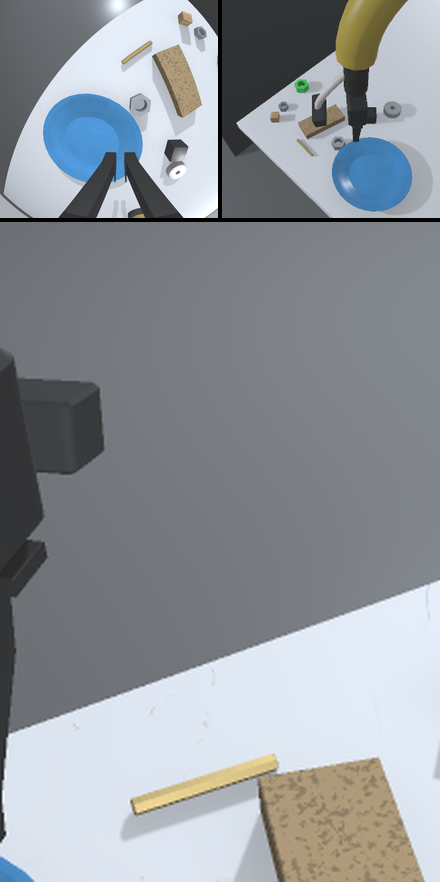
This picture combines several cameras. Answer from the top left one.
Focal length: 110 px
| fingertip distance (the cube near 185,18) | 25.2 cm |
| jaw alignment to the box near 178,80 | Right: 9.7 cm and up: 8.5 cm |
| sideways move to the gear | Right: 12.2 cm |
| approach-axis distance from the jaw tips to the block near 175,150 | 6.6 cm |
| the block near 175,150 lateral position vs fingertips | Right: 10.1 cm |
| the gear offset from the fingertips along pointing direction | 8.2 cm |
